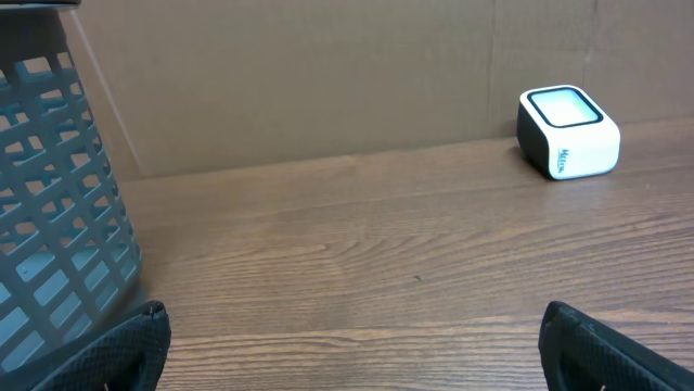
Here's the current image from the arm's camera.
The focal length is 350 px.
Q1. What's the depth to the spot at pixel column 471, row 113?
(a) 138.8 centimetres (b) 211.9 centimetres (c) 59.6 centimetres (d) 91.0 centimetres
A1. (c) 59.6 centimetres

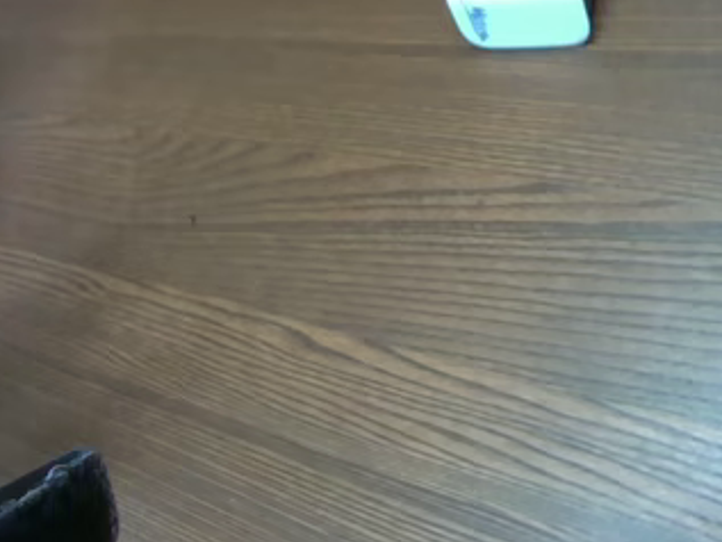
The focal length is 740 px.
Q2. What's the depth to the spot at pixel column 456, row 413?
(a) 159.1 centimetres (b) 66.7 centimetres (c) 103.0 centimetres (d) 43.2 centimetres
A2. (d) 43.2 centimetres

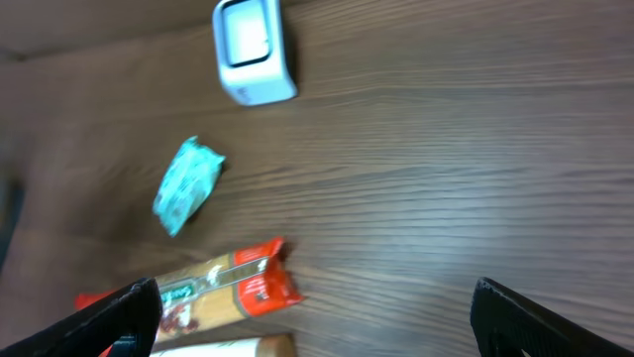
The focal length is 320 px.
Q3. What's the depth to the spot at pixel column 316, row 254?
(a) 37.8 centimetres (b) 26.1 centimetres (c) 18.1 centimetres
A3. (a) 37.8 centimetres

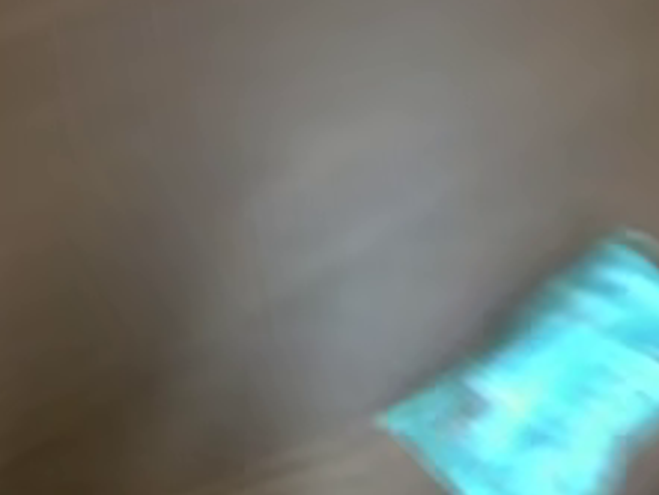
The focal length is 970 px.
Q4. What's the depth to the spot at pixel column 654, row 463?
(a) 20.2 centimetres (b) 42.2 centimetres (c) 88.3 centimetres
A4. (b) 42.2 centimetres

